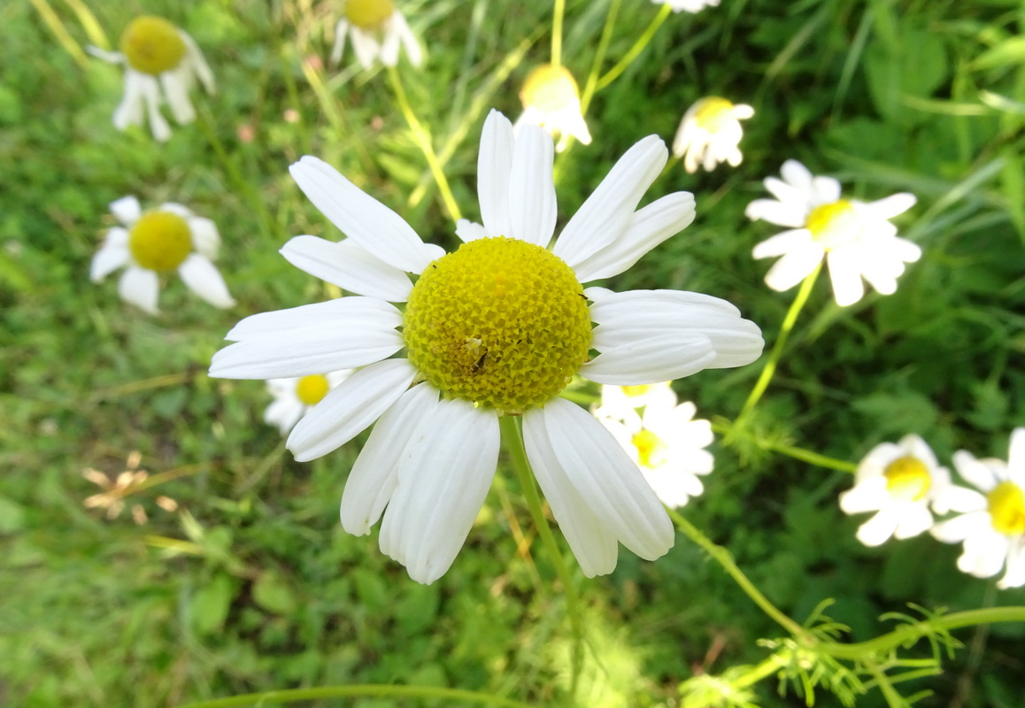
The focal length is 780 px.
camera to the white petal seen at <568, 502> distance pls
46 mm
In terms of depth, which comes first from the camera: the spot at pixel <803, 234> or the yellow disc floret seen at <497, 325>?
the yellow disc floret seen at <497, 325>
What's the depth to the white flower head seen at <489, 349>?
45 mm
